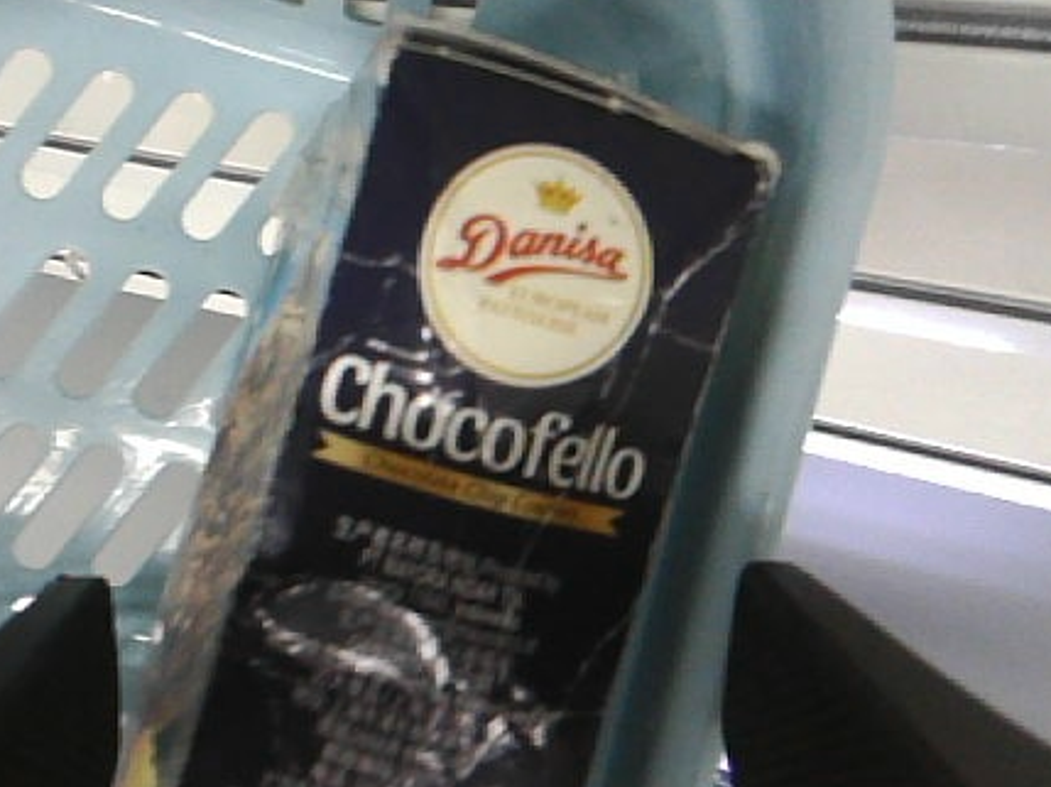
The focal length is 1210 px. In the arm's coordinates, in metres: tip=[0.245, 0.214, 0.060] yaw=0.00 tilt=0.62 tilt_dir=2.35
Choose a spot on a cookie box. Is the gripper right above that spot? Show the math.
Cookie box: at (466, 545)
Going straight down, the gripper lands at: (422, 668)
Error right in the picture: about 0.004 m
Error up in the picture: about 0.012 m
Picture right, in the arm's axes = (cos(yaw), sin(yaw)) = (cos(0.00), sin(0.00)) = (1.000, 0.000)
Picture up, in the arm's axes = (-sin(yaw), cos(yaw)) = (0.000, 1.000)
Move = error right * picture right + error up * picture up = 0.004 * (1.000, 0.000) + 0.012 * (0.000, 1.000) = (0.004, 0.012) m
New position = tip + move = (0.245, 0.214) + (0.004, 0.012) = (0.249, 0.226) m
Distance to move = sqrt(0.004^2 + 0.012^2) = 0.013 m
Lined up (within 0.02 m)? 0.013 < 0.02, so yes
